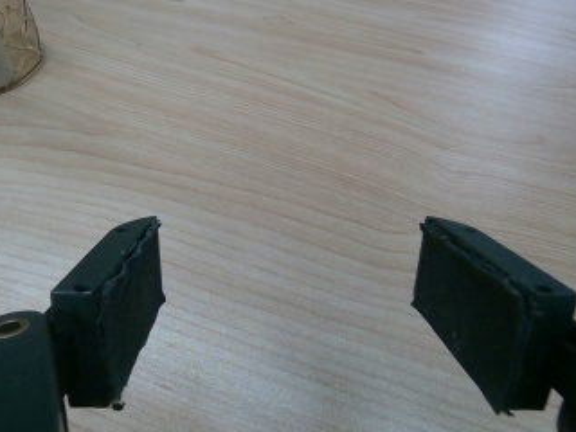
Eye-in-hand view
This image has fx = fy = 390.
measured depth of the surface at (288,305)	15 cm
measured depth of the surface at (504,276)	7 cm
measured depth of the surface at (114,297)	7 cm
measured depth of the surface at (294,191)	19 cm
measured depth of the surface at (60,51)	23 cm
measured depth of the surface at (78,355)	6 cm
